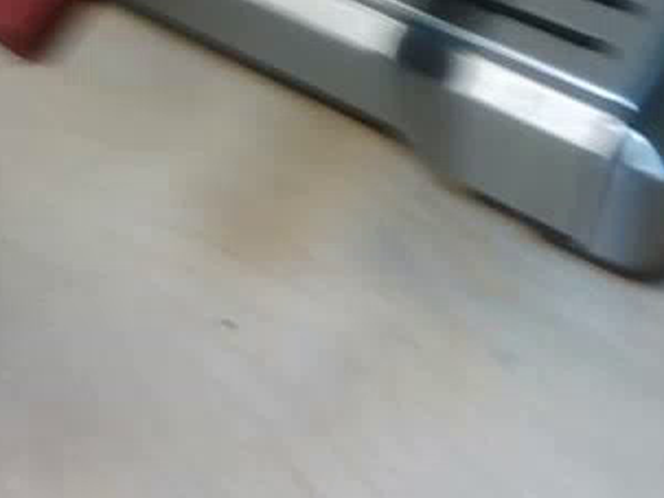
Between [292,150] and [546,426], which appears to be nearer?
[546,426]

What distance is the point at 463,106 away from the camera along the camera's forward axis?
380 millimetres

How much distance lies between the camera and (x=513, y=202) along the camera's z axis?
396 mm

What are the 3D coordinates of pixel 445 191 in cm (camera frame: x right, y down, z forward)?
(3.6, -1.8, 42.4)

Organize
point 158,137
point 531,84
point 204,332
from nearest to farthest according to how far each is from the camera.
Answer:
point 531,84 < point 204,332 < point 158,137

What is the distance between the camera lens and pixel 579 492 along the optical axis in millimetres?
372

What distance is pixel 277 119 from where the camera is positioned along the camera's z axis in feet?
1.466

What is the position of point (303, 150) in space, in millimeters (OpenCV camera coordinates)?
(-9, -33, 439)

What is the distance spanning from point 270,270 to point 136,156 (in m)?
0.067

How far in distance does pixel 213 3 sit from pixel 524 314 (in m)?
0.137

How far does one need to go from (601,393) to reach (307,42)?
13.5 centimetres

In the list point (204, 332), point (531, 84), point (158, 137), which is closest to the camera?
point (531, 84)

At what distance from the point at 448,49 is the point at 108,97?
137 millimetres

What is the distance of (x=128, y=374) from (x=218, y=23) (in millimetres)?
116

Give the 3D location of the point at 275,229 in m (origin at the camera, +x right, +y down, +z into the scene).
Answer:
(-0.018, -0.006, 0.426)

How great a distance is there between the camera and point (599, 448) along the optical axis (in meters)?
0.377

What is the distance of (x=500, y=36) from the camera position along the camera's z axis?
379mm

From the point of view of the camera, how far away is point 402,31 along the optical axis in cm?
38.7

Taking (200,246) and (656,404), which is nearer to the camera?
(656,404)

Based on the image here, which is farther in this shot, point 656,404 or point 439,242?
point 439,242

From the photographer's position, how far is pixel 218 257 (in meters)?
0.424

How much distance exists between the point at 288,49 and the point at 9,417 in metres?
0.142

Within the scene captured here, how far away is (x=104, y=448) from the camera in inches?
15.62
